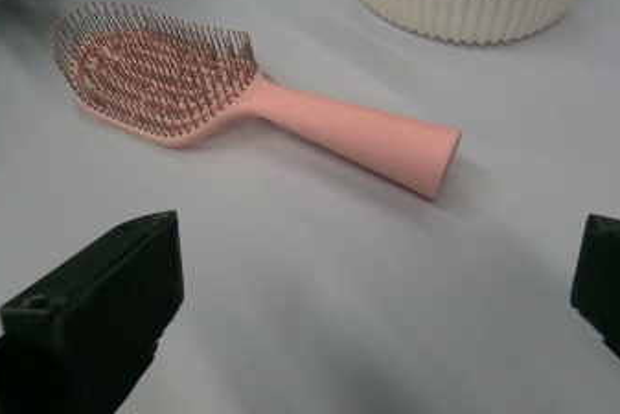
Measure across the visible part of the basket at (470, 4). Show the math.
True size ≈ 11.6 cm
Edge pixels: (368, 8), (569, 8)
Size in pixels = 569 − 368 = 201 px
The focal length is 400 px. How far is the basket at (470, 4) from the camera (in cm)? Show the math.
Depth = focal length × true size ÷ size in pixels = 400 × 11.6 ÷ 201 = 23.1 cm
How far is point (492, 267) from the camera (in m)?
0.154
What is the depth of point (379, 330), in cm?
14.4
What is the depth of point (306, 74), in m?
0.231
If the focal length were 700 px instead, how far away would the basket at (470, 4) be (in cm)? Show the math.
Depth = focal length × true size ÷ size in pixels = 700 × 11.6 ÷ 201 = 40.4 cm
